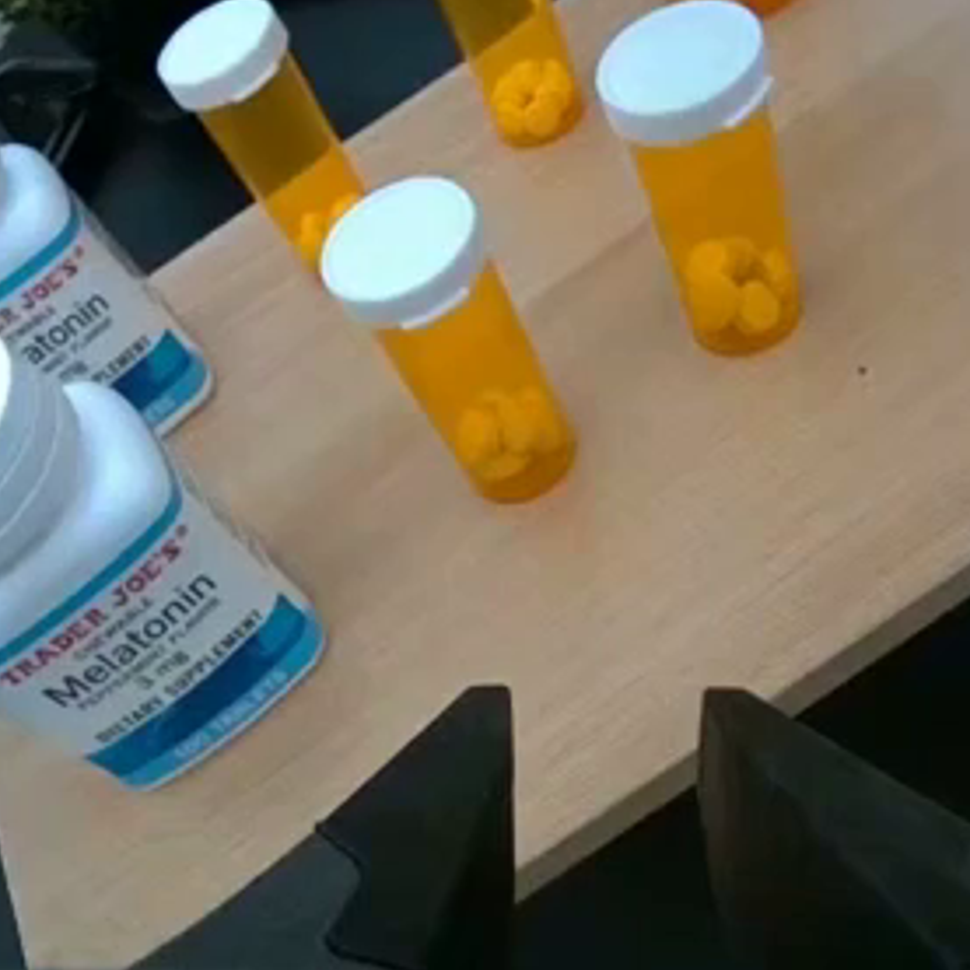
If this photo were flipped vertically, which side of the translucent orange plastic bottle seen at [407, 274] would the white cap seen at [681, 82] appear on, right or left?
right

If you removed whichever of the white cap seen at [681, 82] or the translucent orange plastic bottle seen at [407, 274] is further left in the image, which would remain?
the white cap

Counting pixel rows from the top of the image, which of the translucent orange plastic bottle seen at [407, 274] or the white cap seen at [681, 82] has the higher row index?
the translucent orange plastic bottle

